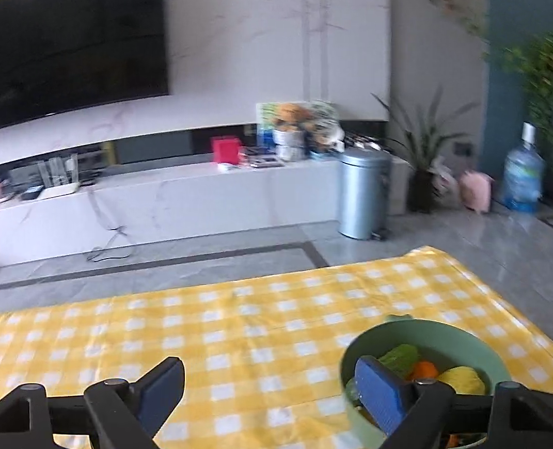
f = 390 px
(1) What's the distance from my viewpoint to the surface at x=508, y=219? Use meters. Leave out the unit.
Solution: 2.1
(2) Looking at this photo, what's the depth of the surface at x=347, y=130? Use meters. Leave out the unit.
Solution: 2.1
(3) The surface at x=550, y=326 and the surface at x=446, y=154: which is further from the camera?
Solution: surface at x=446, y=154
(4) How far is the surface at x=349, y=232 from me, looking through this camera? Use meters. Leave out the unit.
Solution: 1.8
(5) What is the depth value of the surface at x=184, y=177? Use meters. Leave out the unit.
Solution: 1.8
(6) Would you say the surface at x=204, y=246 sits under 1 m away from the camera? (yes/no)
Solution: No
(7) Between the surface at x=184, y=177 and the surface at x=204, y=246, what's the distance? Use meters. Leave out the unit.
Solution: 0.3
